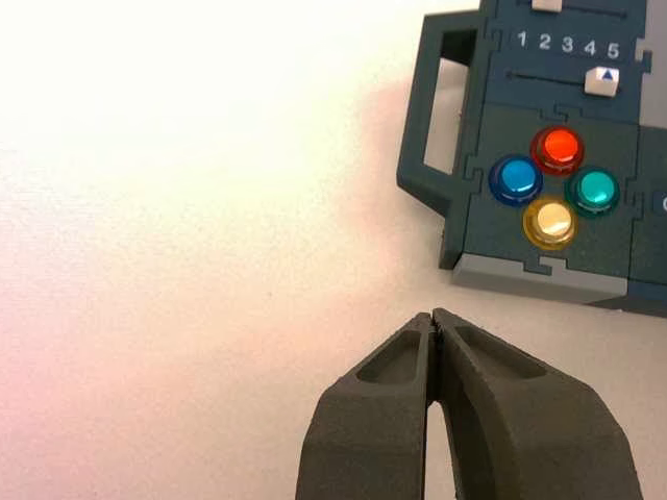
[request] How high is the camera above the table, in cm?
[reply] ~35.3 centimeters
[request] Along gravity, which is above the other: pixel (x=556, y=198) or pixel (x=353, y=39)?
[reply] pixel (x=556, y=198)
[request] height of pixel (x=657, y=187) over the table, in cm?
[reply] ~8.7 centimeters
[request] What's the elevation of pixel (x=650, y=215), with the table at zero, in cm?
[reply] ~8.7 centimeters
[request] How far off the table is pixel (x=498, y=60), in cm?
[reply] ~8.7 centimeters
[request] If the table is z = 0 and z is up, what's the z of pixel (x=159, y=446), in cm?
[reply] ~0.0 centimeters
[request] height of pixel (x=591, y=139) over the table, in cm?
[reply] ~8.7 centimeters
